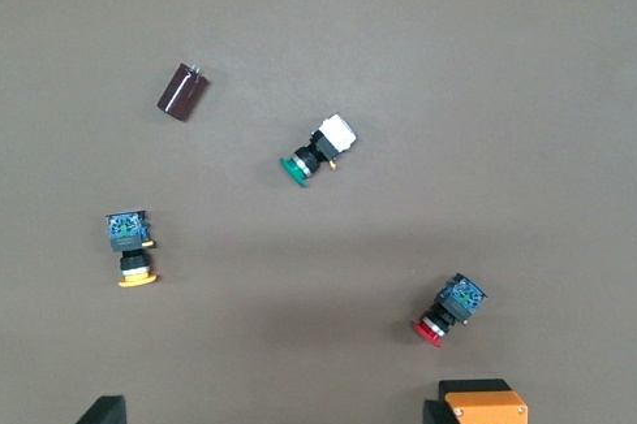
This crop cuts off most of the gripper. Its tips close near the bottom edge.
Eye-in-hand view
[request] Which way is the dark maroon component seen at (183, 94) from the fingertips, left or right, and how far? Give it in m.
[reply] Around 0.115 metres to the left.
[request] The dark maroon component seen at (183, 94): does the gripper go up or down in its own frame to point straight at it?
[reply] You'd move up.
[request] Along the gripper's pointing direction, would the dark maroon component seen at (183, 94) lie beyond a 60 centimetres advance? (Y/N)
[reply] N
